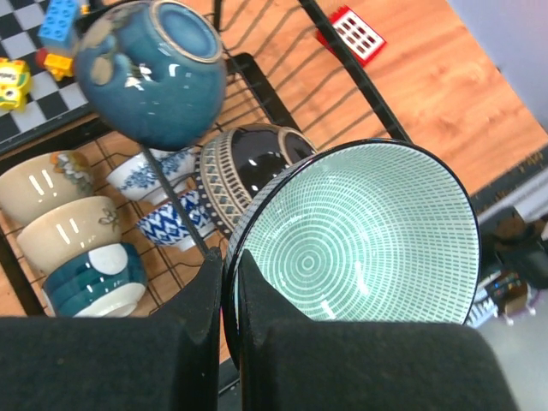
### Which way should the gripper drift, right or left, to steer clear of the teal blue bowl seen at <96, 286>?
Right

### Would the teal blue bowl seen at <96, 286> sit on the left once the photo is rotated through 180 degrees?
No

